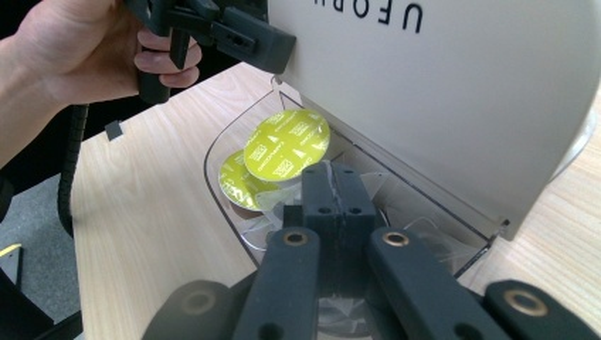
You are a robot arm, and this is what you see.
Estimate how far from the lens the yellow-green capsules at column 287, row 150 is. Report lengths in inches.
6.8 inches
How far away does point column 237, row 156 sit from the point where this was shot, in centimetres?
20.6 centimetres
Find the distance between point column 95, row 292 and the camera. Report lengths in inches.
10.6 inches
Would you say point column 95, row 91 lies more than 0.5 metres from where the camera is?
no
